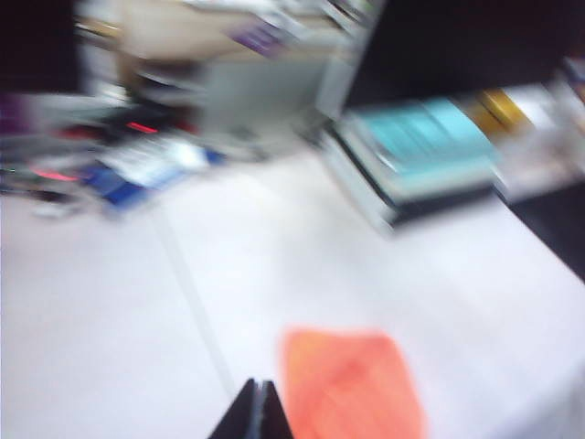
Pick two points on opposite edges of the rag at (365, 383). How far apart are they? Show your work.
Physical size ≈ 17.0 cm
Opposite edges: (283, 383), (414, 383)
Apparent size = 414 - 283 = 131 px
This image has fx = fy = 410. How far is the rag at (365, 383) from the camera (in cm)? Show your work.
Depth = focal length * physical size / apparent size = 410 * 17.0 / 131 = 53.2 cm
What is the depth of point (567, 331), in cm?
65.5
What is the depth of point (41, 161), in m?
0.579
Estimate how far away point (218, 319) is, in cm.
52.1
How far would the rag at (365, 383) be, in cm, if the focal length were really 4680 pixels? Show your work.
Depth = focal length * physical size / apparent size = 4680 * 17.0 / 131 = 607.3 cm
